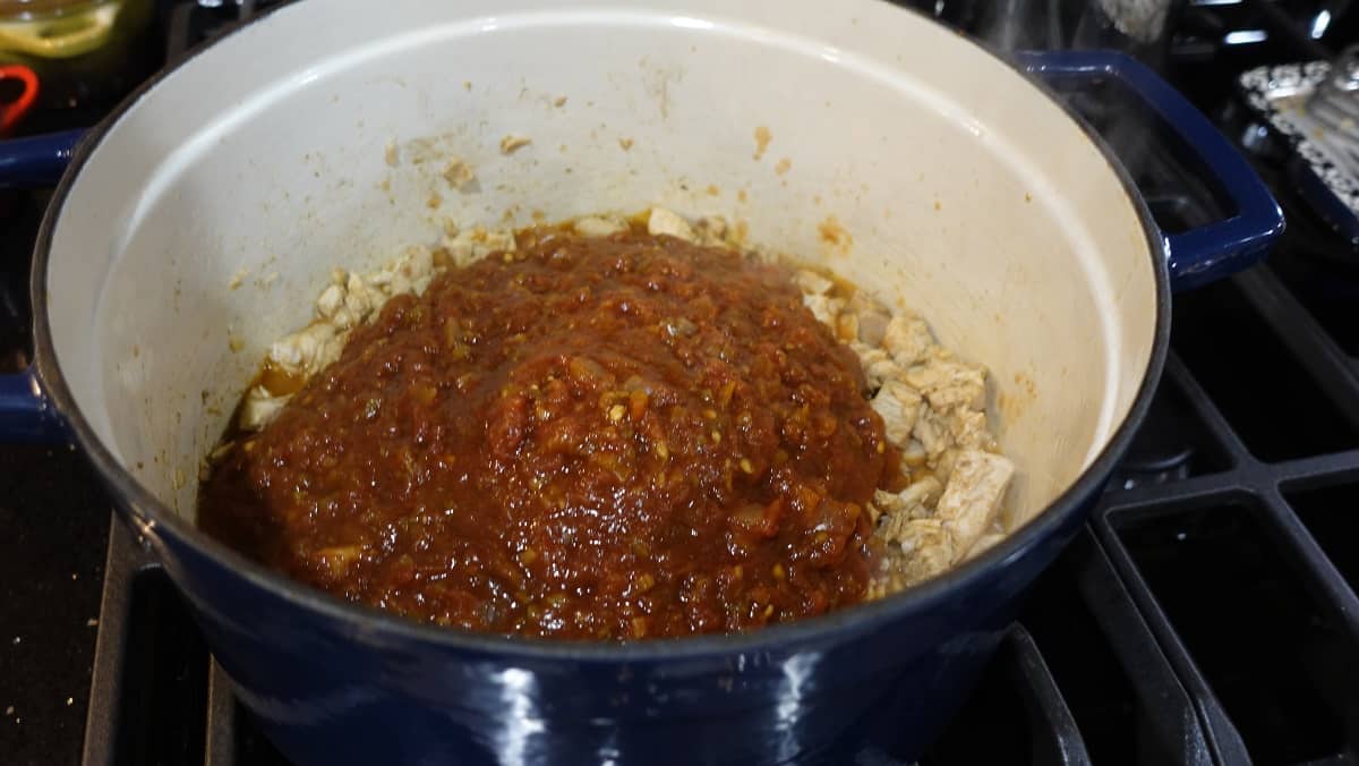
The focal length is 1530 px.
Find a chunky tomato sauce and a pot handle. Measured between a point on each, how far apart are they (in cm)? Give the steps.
Chunky tomato sauce: pixel (575, 451), depth ≈ 40.7 cm
Pot handle: pixel (1203, 143), depth ≈ 41.6 cm
Offset in the image plane ≈ 18.9 cm
Depth offset = 41.6 − 40.7 = 0.9 cm
Total distance = √(offset in the image plane² + depth offset²) = √(18.9² + 0.9²) = 18.9 cm
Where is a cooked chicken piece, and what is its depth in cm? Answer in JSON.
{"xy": [973, 495], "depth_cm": 43.2}
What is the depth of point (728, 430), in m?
0.420
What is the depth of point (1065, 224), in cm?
42.7
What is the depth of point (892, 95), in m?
0.472
